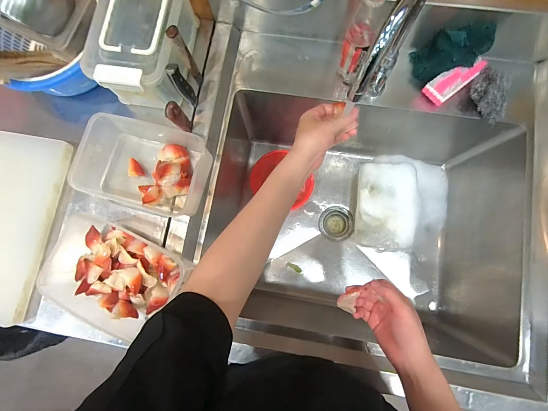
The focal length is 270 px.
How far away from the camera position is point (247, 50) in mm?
653

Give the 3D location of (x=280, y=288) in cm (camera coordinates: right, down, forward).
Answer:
(1.9, 26.6, 85.3)

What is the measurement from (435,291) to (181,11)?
97.5 centimetres

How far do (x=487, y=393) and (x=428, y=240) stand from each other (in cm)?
43.0

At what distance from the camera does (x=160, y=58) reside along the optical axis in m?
0.506

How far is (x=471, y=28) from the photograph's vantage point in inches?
21.01

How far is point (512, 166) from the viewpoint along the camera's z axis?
0.609m

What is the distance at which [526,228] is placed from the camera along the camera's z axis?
1.819 ft

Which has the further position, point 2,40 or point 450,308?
point 450,308

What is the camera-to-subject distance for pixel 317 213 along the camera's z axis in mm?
881

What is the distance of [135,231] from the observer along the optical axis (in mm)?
592

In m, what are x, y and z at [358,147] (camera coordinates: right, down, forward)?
(0.268, -0.185, 0.855)

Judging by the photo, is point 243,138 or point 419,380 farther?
point 243,138

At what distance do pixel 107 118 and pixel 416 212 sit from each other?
813mm

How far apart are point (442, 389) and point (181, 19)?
773 millimetres

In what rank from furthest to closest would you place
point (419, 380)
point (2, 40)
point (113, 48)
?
point (2, 40) → point (113, 48) → point (419, 380)

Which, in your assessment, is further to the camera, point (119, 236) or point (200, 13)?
point (200, 13)

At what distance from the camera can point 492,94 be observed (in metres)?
0.539

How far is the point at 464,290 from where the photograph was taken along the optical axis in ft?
2.335

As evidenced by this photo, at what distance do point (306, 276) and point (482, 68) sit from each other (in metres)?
0.680

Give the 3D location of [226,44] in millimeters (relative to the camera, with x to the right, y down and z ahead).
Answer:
(-112, -379, 631)

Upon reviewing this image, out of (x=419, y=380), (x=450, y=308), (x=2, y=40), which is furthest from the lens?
(x=450, y=308)

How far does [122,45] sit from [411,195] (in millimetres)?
788
